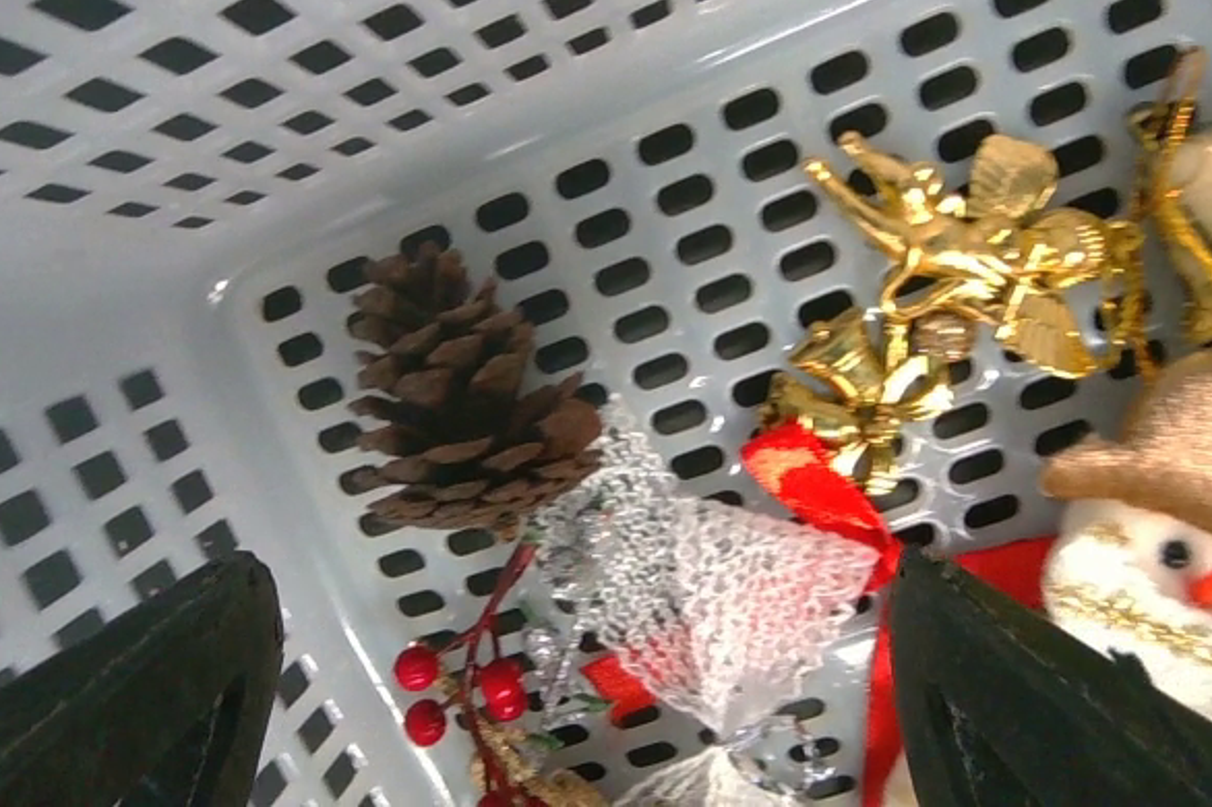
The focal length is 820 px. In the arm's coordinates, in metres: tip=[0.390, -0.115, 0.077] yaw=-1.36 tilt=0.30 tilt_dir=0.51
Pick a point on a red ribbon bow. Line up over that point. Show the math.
Red ribbon bow: pixel (784, 460)
Spot straight below the gripper: (618, 448)
Offset right in the picture ≈ 0.029 m
Offset up in the picture ≈ -0.001 m
Picture right, in the arm's axes = (cos(yaw), sin(yaw)) = (cos(-1.36), sin(-1.36)) = (0.209, -0.978)
Picture up, in the arm's axes = (-sin(yaw), cos(yaw)) = (0.978, 0.209)
Move = offset right × picture right + offset up × picture up = 0.029 × (0.209, -0.978) + (-0.001) × (0.978, 0.209) = (0.005, -0.029) m
Target = tip + move = (0.390, -0.115) + (0.005, -0.029) = (0.395, -0.144) m
Distance to move = √(0.005² + (-0.029)²) = 0.029 m
Lined up already (within 0.02 m)? 0.029 ≥ 0.02, so no
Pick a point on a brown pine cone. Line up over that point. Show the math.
Brown pine cone: pixel (482, 454)
Spot straight below the gripper: (618, 448)
Offset right in the picture ≈ -0.019 m
Offset up in the picture ≈ 0.009 m
Picture right, in the arm's axes = (cos(yaw), sin(yaw)) = (cos(-1.36), sin(-1.36)) = (0.209, -0.978)
Picture up, in the arm's axes = (-sin(yaw), cos(yaw)) = (0.978, 0.209)
Move = offset right × picture right + offset up × picture up = -0.019 × (0.209, -0.978) + 0.009 × (0.978, 0.209) = (0.005, 0.020) m
Target = tip + move = (0.390, -0.115) + (0.005, 0.020) = (0.395, -0.095) m
Distance to move = √(0.005² + 0.020²) = 0.021 m
Lined up already (within 0.02 m)? 0.021 ≥ 0.02, so no
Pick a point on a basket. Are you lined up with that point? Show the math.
Basket: pixel (243, 52)
Spot straight below the gripper: (618, 448)
Offset right in the picture ≈ -0.041 m
Offset up in the picture ≈ 0.063 m
Picture right, in the arm's axes = (cos(yaw), sin(yaw)) = (cos(-1.36), sin(-1.36)) = (0.209, -0.978)
Picture up, in the arm's axes = (-sin(yaw), cos(yaw)) = (0.978, 0.209)
Move = offset right × picture right + offset up × picture up = -0.041 × (0.209, -0.978) + 0.063 × (0.978, 0.209) = (0.053, 0.053) m
Target = tip + move = (0.390, -0.115) + (0.053, 0.053) = (0.443, -0.062) m
Distance to move = √(0.053² + 0.053²) = 0.075 m
Lined up (within 0.02 m)? 0.075 ≥ 0.02, so no
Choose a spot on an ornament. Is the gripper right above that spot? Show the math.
Ornament: pixel (997, 259)
Spot straight below the gripper: (618, 448)
Offset right in the picture ≈ 0.062 m
Offset up in the picture ≈ 0.036 m
Picture right, in the arm's axes = (cos(yaw), sin(yaw)) = (cos(-1.36), sin(-1.36)) = (0.209, -0.978)
Picture up, in the arm's axes = (-sin(yaw), cos(yaw)) = (0.978, 0.209)
Move = offset right × picture right + offset up × picture up = 0.062 × (0.209, -0.978) + 0.036 × (0.978, 0.209) = (0.048, -0.053) m
Target = tip + move = (0.390, -0.115) + (0.048, -0.053) = (0.438, -0.168) m
Distance to move = √(0.048² + (-0.053)²) = 0.072 m
Lined up (within 0.02 m)? 0.072 ≥ 0.02, so no
